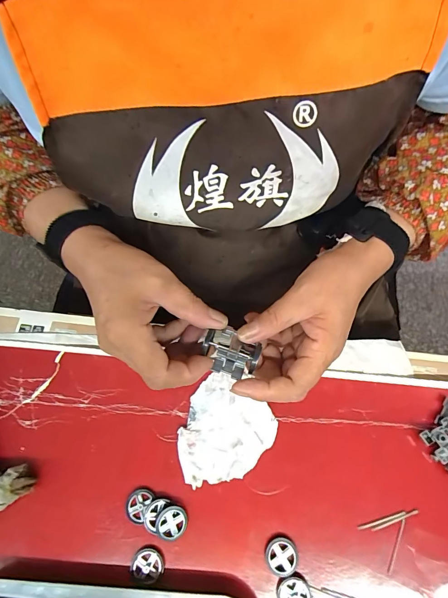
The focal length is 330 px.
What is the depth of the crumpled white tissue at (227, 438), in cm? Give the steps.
Edge pixels: (259, 401), (193, 489)
Actual span: about 10.6 cm
Apparent span = sqrt((259 - 193)^2 + (489 - 401)^2) = 110 px
Depth = focal length * actual span / apparent span = 330 * 10.6 / 110 = 31.8 cm
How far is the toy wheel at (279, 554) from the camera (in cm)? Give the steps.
Edge pixels: (281, 535), (281, 577)
Actual span: about 3.6 cm
Apparent span = 577 - 535 = 42 px
Depth = focal length * actual span / apparent span = 330 * 3.6 / 42 = 28.3 cm
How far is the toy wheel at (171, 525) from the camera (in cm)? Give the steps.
Edge pixels: (172, 505), (172, 541)
Actual span: about 3.1 cm
Apparent span = 541 - 505 = 36 px
Depth = focal length * actual span / apparent span = 330 * 3.1 / 36 = 28.4 cm
